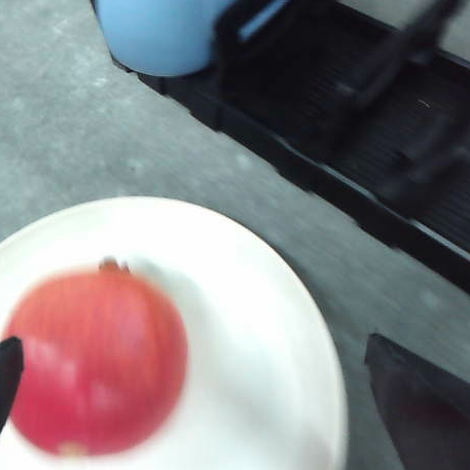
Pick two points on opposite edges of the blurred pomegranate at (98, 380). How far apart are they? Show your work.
Physical span ≈ 7.0 cm
Opposite edges: (91, 271), (104, 453)
Span in pixels = √((104 - 91)² + (453 - 271)²) = 182 px
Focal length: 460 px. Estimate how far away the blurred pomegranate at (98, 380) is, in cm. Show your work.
Depth = focal length × physical span / span in pixels = 460 × 7.0 / 182 = 17.7 cm
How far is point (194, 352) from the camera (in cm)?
23.2
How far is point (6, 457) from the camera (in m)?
0.216
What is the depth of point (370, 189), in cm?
23.1
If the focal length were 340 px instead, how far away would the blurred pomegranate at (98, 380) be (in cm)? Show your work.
Depth = focal length × physical span / span in pixels = 340 × 7.0 / 182 = 13.1 cm
